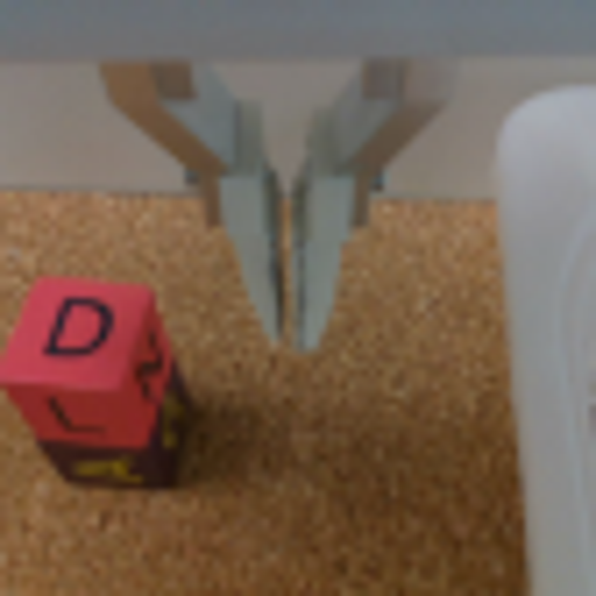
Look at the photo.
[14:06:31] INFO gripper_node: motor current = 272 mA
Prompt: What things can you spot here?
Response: I can see a gripper's two jaws, two stacked blocks, a pale translucent container and a brown cork-like surface.

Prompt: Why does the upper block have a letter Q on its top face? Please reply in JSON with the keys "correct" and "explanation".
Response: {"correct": false, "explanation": "The letter on the top face of the upper block is a D, not a Q."}

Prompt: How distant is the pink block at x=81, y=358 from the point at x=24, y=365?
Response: 0.6 inches.

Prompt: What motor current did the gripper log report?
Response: The log reported a motor current of 272 mA.

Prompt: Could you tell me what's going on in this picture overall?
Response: A gripper with two pointed jaws hangs over a speckled brown surface that looks like cork. To the left, one lettered block sits on top of another, and part of a pale, translucent container shows on the right. Nothing is held between the jaws.

